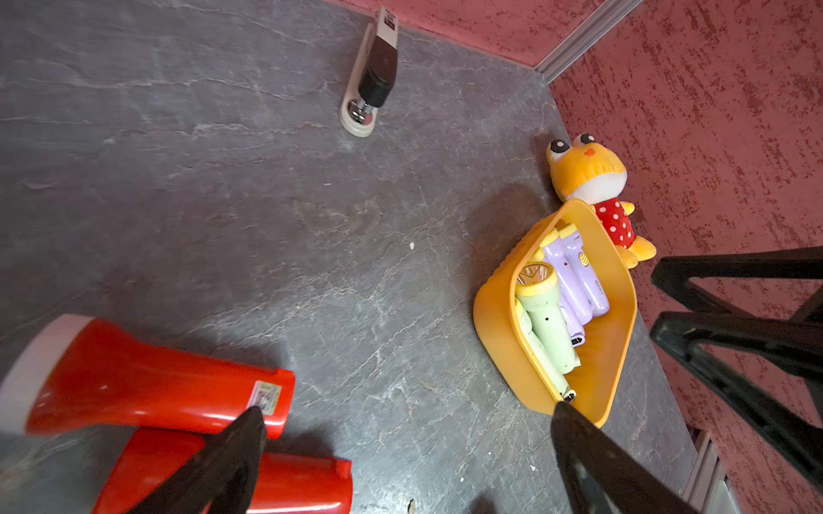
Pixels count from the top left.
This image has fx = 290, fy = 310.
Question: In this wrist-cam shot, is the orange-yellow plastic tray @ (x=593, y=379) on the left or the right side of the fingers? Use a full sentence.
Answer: In the photo, the orange-yellow plastic tray @ (x=593, y=379) is found to the right of the gripper.

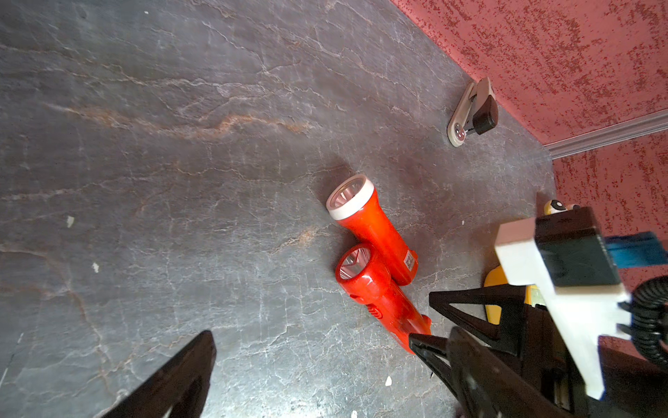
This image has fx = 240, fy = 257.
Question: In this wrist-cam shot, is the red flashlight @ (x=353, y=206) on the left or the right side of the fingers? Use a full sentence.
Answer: In the photo, the red flashlight @ (x=353, y=206) is found to the right of the gripper.

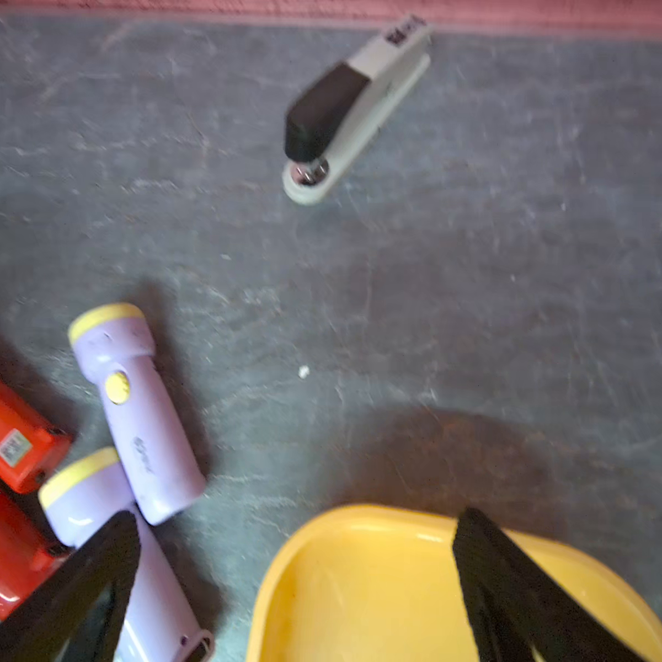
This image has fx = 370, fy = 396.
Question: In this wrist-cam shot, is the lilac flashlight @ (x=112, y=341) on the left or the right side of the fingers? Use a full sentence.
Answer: In the photo, the lilac flashlight @ (x=112, y=341) is found to the left of the gripper.

